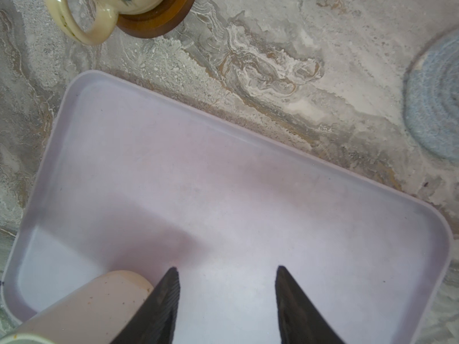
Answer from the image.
Looking at this image, is the blue coaster seen at (452, 85) placed to the right or the left of the cup?
A: right B: left
A

Is it left or right that the brown disc needs to move in order to be horizontally centred in the image?
A: right B: left
A

Tell me whether the cup needs to go down or up in the image to reach the blue coaster seen at (452, 85).
A: up B: down
B

The blue coaster seen at (452, 85) won't move. To reach it, does the brown disc go up or down in the image?
A: up B: down
B

